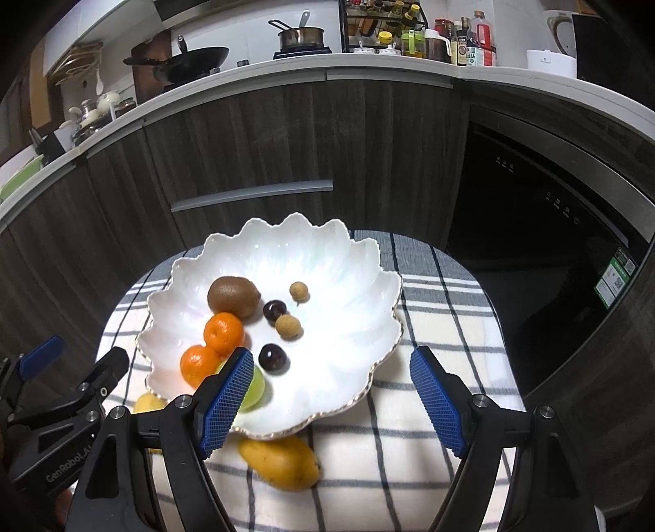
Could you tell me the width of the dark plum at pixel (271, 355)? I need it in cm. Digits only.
2.7
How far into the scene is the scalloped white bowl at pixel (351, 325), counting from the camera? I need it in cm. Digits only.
27.4
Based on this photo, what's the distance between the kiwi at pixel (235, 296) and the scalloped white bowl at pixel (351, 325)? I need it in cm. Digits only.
13.2
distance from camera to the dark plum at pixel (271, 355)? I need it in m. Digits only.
0.235
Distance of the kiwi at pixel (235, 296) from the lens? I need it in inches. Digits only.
10.4
